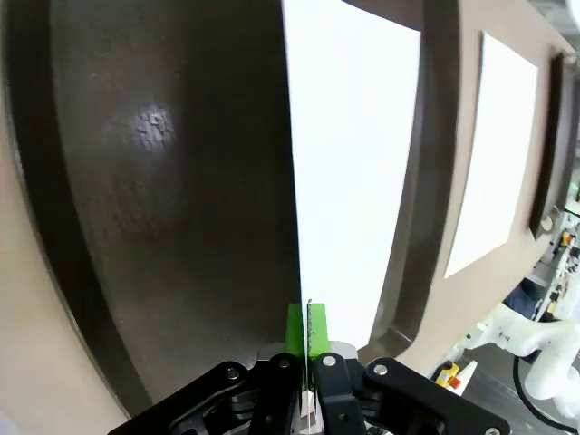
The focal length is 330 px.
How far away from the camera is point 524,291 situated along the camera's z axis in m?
2.117

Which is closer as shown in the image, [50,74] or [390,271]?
[50,74]

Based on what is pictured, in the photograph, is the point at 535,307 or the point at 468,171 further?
the point at 535,307

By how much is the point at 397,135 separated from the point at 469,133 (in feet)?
0.428

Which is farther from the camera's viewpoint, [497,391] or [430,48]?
[497,391]

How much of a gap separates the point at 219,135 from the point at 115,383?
0.162 metres

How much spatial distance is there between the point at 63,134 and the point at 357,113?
166 mm

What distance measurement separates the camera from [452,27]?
0.665 feet

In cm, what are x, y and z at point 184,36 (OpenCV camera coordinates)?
(-5.0, -8.8, 13.5)

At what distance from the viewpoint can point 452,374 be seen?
967 mm

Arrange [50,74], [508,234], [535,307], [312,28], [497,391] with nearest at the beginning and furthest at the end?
[50,74] → [312,28] → [508,234] → [535,307] → [497,391]

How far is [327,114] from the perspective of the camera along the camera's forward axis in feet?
0.609

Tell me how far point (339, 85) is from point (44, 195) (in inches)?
6.63

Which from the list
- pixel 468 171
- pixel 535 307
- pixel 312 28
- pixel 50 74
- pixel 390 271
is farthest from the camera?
pixel 535 307

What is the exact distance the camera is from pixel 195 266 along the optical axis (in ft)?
0.602

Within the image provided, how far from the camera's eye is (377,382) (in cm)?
9.1

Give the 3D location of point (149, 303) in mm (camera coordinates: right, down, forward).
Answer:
(-81, 48, 174)

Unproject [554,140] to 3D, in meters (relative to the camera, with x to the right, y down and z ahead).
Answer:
(0.494, -0.150, 0.454)

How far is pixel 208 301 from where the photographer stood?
197mm

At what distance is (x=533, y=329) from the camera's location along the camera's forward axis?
0.714 m

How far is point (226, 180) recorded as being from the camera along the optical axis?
176 mm

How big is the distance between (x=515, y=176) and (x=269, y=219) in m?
0.424

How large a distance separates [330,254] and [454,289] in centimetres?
28.5
